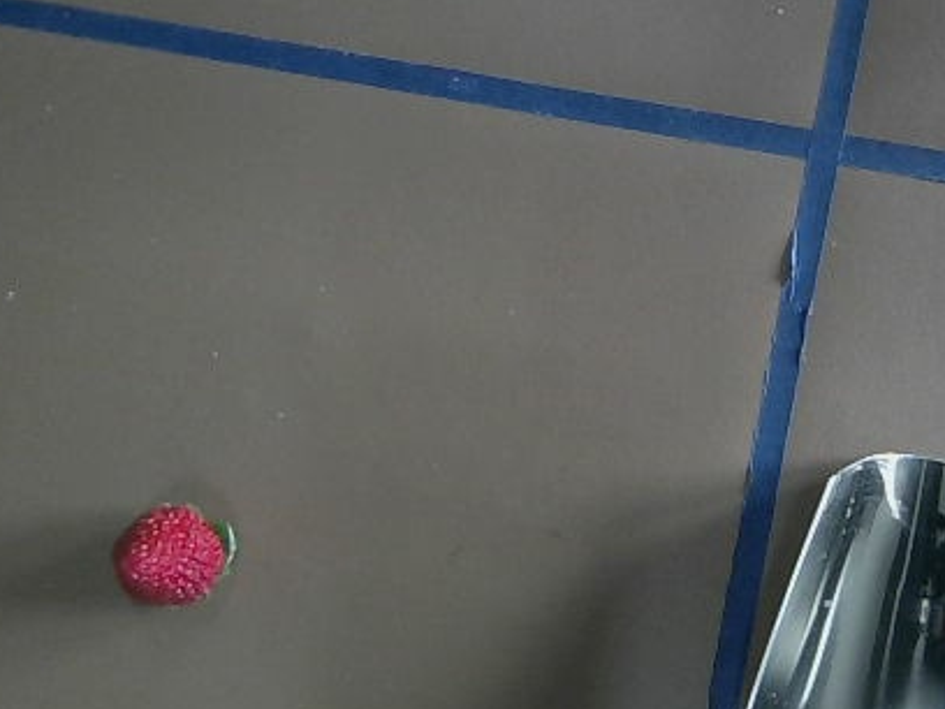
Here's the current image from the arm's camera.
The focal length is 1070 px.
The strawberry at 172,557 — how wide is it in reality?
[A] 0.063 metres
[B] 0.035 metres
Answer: B
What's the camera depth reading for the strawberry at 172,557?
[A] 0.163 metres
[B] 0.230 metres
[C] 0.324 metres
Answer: C
